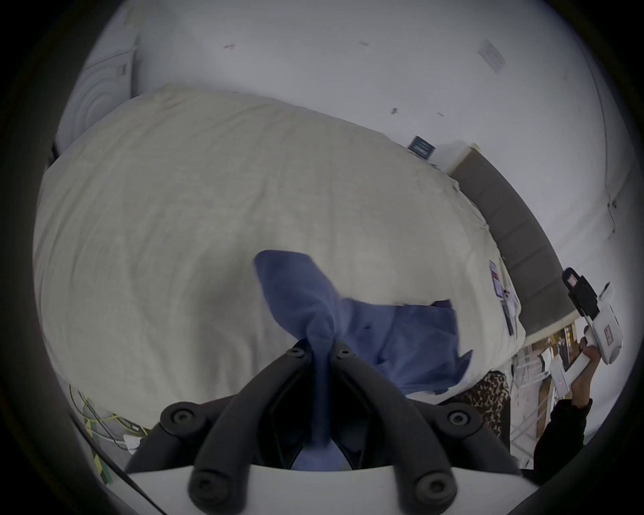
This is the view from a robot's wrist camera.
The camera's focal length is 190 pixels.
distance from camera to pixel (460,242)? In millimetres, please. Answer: About 557 mm
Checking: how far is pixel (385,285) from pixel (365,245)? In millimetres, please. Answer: About 87 mm
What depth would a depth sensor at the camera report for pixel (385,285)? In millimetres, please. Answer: About 329 mm
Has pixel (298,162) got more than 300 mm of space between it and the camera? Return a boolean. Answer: True
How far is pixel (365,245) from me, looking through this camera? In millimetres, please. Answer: About 361 mm
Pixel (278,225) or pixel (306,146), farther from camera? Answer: Pixel (306,146)
